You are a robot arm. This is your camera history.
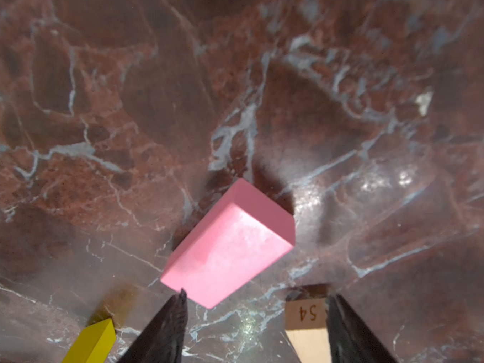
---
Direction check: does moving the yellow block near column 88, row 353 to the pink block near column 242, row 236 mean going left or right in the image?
right
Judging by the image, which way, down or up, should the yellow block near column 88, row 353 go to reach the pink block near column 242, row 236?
up
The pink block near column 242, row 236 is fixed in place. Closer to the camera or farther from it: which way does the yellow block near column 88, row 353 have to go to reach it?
closer
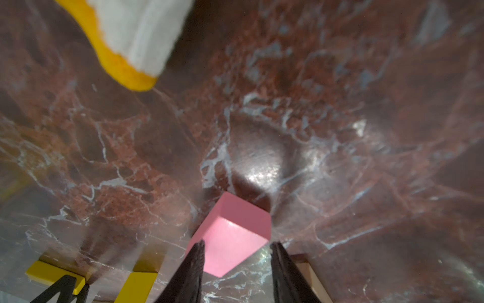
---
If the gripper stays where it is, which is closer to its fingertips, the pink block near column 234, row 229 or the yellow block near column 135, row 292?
pink block
